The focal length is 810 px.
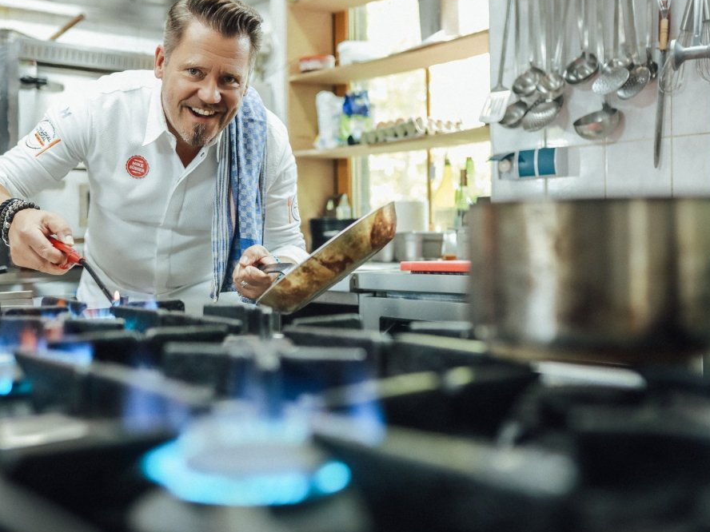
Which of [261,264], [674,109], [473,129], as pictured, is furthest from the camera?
[473,129]

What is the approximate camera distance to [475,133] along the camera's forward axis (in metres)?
2.88

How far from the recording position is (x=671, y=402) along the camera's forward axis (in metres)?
0.40

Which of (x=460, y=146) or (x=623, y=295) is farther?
(x=460, y=146)

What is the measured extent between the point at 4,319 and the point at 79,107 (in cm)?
121

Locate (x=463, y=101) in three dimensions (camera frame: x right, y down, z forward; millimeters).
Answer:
(431, -655, 3230)

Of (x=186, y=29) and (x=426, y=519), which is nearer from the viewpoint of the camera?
(x=426, y=519)

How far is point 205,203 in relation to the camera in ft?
6.19

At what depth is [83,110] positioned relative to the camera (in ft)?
5.83

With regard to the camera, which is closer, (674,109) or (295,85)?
(674,109)

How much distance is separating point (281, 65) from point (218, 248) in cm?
198

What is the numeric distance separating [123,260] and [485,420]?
1.51 m

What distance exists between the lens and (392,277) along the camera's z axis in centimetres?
230

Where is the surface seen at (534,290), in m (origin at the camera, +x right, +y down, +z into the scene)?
(0.10, 0.01, 0.47)

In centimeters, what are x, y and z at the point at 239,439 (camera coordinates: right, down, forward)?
(-5, 8, 38)

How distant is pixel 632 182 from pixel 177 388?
2.19 metres

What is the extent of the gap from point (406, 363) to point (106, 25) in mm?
3530

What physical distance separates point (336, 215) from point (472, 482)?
329 cm

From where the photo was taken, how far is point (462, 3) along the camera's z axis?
10.3ft

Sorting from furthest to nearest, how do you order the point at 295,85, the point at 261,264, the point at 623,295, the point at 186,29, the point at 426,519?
1. the point at 295,85
2. the point at 186,29
3. the point at 261,264
4. the point at 623,295
5. the point at 426,519

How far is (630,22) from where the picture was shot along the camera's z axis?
7.80 ft

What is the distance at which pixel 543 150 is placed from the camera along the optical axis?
8.25 ft

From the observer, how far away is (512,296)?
478mm
